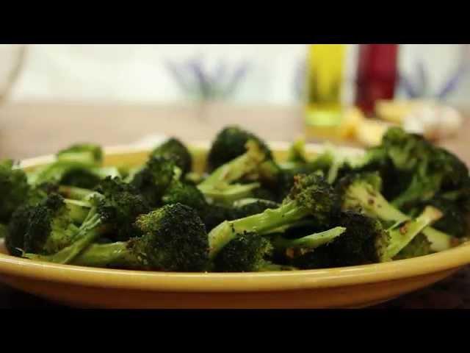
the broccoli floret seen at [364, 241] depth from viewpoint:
21.4 in
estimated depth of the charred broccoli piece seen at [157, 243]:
20.7 in
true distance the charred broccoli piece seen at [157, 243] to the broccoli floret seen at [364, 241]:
4.1 in
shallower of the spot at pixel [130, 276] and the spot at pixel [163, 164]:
the spot at pixel [130, 276]
